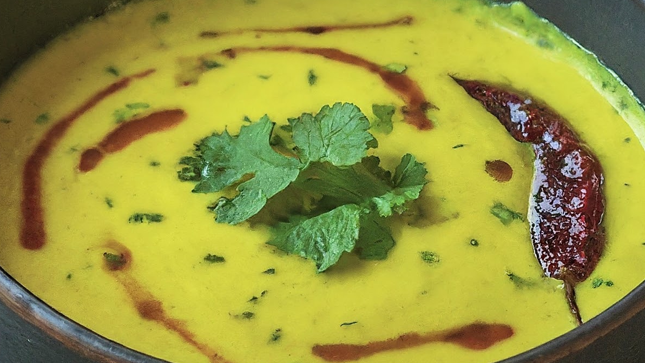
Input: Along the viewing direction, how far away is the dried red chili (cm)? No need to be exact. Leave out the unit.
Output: 34
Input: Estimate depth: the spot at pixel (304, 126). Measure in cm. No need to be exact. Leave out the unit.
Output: 34
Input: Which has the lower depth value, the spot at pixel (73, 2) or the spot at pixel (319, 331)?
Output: spot at pixel (319, 331)
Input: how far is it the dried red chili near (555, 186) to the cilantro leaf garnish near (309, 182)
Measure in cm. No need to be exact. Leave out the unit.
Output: 5
